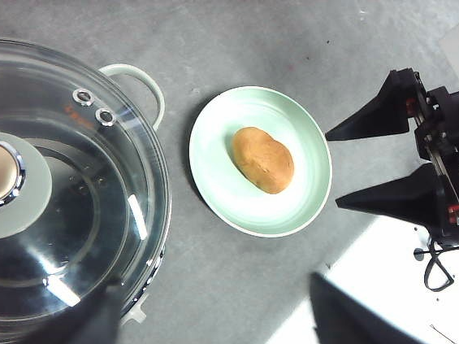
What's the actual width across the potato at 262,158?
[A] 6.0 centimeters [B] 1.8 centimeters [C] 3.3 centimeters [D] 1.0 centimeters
A
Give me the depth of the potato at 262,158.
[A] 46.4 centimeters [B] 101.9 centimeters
A
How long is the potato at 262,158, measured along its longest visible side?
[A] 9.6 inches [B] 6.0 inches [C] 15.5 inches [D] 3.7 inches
D
